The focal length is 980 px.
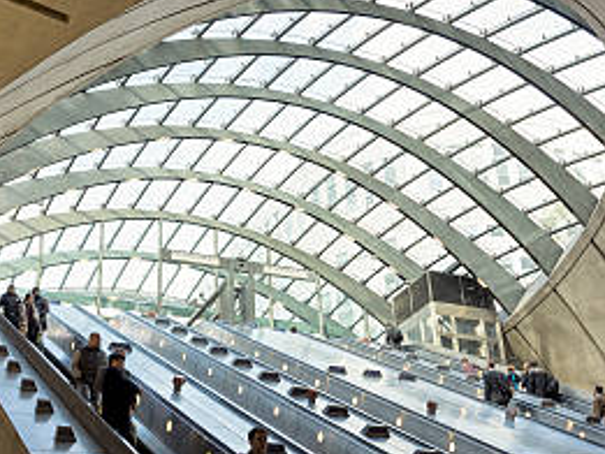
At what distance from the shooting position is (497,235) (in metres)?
35.8

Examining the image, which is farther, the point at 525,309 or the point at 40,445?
the point at 525,309

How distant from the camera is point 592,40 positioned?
2541 cm

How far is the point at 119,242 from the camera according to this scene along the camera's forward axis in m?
47.0

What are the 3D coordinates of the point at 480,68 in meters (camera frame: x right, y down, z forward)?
(5.52, -4.90, 29.84)

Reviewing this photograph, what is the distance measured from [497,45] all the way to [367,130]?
927 centimetres

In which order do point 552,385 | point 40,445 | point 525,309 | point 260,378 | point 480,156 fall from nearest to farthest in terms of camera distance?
1. point 40,445
2. point 260,378
3. point 552,385
4. point 525,309
5. point 480,156

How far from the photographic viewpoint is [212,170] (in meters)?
41.9

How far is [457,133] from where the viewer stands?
33.5 metres

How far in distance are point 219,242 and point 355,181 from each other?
9.88 meters

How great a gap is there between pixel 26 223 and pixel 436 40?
2005 cm

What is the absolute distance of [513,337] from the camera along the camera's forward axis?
28.3 meters

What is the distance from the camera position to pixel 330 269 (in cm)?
4610

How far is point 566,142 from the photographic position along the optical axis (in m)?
29.6

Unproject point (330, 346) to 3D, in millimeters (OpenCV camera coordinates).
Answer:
(773, 3197, 26397)

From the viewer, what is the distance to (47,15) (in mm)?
6901

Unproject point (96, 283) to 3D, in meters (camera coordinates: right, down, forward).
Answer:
(-9.86, 2.72, 48.43)

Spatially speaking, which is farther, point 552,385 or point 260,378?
point 552,385

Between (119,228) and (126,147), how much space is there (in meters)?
8.24

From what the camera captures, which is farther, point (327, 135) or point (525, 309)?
point (327, 135)

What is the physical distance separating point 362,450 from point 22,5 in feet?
23.3

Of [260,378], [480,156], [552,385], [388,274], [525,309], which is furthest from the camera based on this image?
[388,274]

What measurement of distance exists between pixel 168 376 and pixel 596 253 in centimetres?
1066
